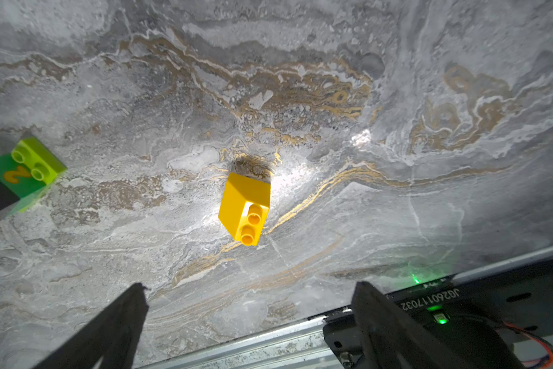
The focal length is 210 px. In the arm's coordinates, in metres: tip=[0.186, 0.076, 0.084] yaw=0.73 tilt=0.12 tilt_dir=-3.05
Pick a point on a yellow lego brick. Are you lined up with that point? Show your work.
Yellow lego brick: pixel (246, 199)
Going straight down, the gripper lands at: (261, 227)
Error right in the image ~ -0.010 m
Error up in the image ~ 0.017 m
Image right, in the arm's axes = (cos(yaw), sin(yaw)) = (cos(0.73), sin(0.73)) = (0.745, 0.667)
Image up, in the arm's axes = (-sin(yaw), cos(yaw)) = (-0.667, 0.745)
Move = error right * image right + error up * image up = -0.010 * (0.745, 0.667) + 0.017 * (-0.667, 0.745) = (-0.019, 0.006) m
Target = tip + move = (0.186, 0.076) + (-0.019, 0.006) = (0.167, 0.082) m
Length of the move = sqrt((-0.019)**2 + 0.006**2) = 0.01992 m
Lined up (within 0.02 m)? 0.01992 < 0.02, so yes
